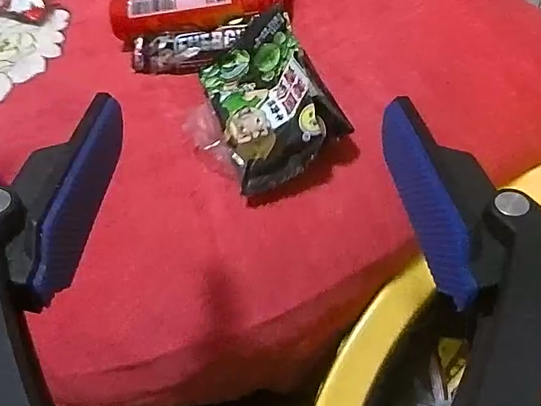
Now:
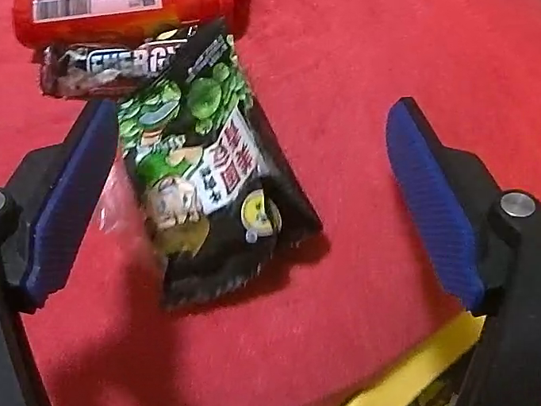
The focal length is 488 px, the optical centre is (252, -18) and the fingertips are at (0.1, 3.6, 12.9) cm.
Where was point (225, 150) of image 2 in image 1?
[285, 87]
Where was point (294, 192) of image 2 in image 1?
[335, 110]
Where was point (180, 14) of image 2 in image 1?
[244, 8]
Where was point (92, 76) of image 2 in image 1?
[178, 54]
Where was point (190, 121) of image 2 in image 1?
[258, 74]
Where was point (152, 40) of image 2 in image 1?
[224, 25]
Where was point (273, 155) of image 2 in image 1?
[319, 84]
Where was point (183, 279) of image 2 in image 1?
[256, 178]
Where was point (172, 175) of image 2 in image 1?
[248, 107]
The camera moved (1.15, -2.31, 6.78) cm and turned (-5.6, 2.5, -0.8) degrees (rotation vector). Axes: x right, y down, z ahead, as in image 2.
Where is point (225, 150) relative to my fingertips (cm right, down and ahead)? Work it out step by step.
Same point in image 1: (285, 87)
Lens distortion: small
Without the rotation = (285, 87) rotated by (5.6, -2.5, 0.8) degrees = (262, 38)
Disparity in y = 38 - 150 = -112 px
Pixels from centre = 38 - (-18) = 56 px
Depth = (focal length · move down - pixels from centre · move ahead) / disparity = (488 · (-2.31) - 56 · 6.78) / (-112) = (-1127.28 - 379.68) / (-112) = -1506.96 / (-112) = 13.5 cm
Right of the camera ≈ -0.8 cm
Down from the camera ≈ 4.8 cm
From the fingertips = (right, down, depth) - fingertips = (-0.8, 4.8, 13.5) - (0.1, 3.6, 12.9) = (-0.9, 1.2, 0.6) cm
Between the fingers? maybe
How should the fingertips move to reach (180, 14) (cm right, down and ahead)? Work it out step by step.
Same point in image 1: (244, 8)
Lens distortion: small
Without the rotation = (244, 8) rotated by (5.6, -2.5, 0.8) degrees = (223, -40)
Disparity in y = -40 - 14 = -54 px
Pixels from centre = -40 - (-18) = -22 px
Depth = (focal length · move down - pixels from centre · move ahead) / disparity = (488 · (-2.31) - (-22) · 6.78) / (-54) = (-1127.28 - (-149.16)) / (-54) = -978.12 / (-54) = 18.1 cm
Right of the camera = (x - centre x) · depth / focal length = (180 - 252) · 18.1 / 488 = -2.7 cm
Down from the camera = (y - centre y) · depth / focal length = (14 - (-18)) · 18.1 / 488 = 1.2 cm
From the fingertips = (right, down, depth) - fingertips = (-2.7, 1.2, 18.1) - (0.1, 3.6, 12.9) = (-2.8, -2.4, 5.2) cm
Between the fingers? no
